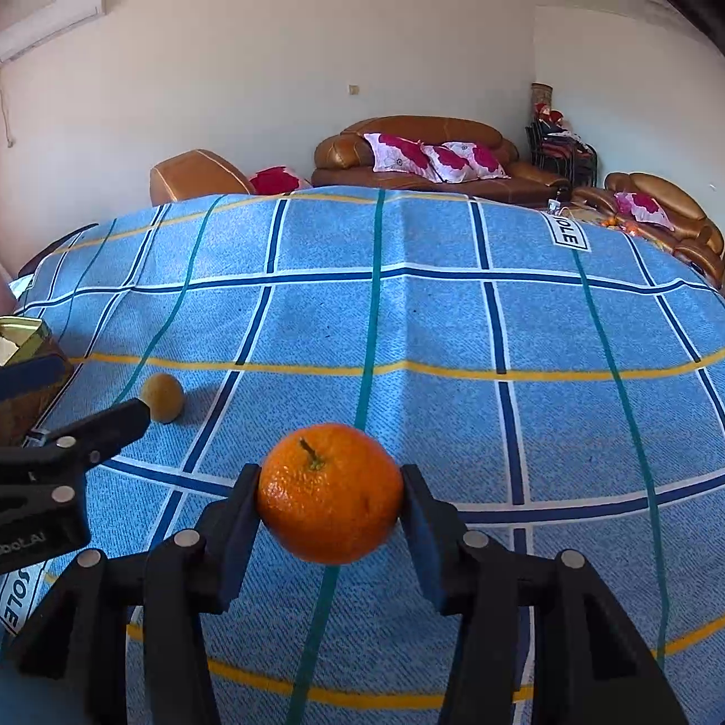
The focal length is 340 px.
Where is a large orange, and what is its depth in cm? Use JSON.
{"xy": [328, 499], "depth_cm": 9.0}
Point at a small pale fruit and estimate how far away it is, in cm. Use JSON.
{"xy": [161, 391], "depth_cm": 17.3}
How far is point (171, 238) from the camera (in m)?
0.283
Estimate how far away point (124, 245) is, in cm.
30.2
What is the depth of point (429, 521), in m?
0.080
